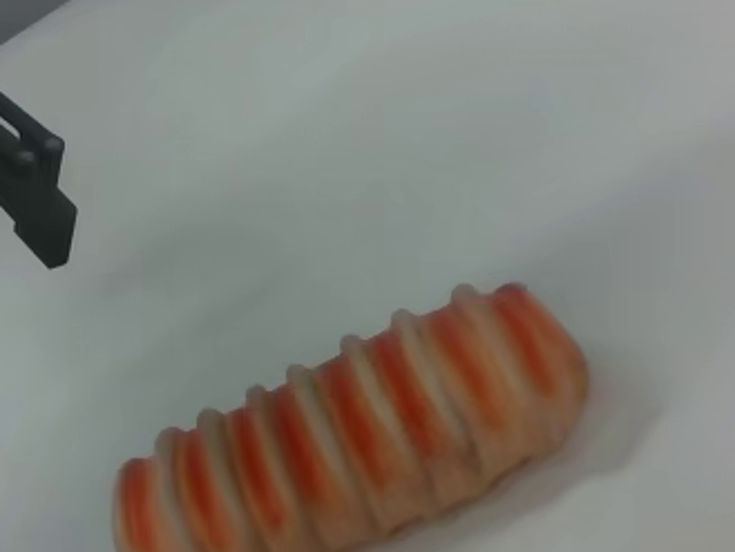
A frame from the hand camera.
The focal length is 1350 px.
Q: Checking: how far is point (x=132, y=394) from my camera right now in millimeters? Digits only.
A: 499
Q: How much more distant than point (x=479, y=233) is point (x=191, y=41) in millimeters? Digits only.
A: 254
Q: Is the camera more than 900 millimeters away from point (x=135, y=479)? Yes or no?
A: no
Q: Depth to point (x=338, y=222), please. Answer in millimeters. Digits only.
A: 539
Q: What's the distance from my viewpoint to point (x=588, y=217) in millimeters? Digits only.
A: 478
Q: please estimate depth for point (x=724, y=434)
Answer in millimeters. Digits only.
A: 376
Q: Point (x=724, y=434) is how far from point (x=479, y=233) in millimeters? Digits only.
A: 145
